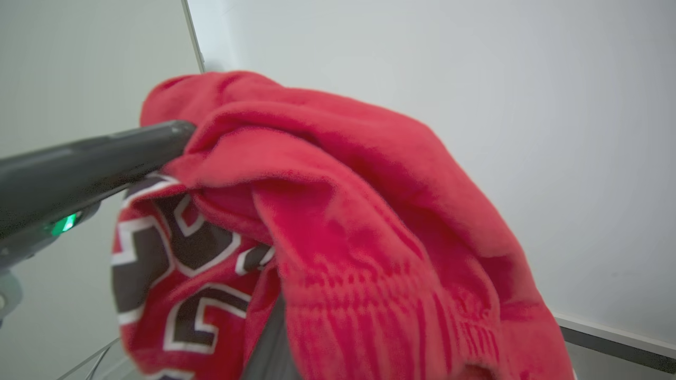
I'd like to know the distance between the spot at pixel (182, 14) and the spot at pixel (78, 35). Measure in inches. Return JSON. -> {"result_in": 7.6}
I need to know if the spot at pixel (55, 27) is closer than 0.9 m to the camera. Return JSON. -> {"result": true}
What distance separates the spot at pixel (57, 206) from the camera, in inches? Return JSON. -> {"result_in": 2.7}
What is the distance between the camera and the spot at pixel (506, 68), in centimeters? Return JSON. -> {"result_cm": 44.6}
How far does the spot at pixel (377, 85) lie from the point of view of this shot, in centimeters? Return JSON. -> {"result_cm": 60.3}
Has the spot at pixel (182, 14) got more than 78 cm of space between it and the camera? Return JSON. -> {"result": false}
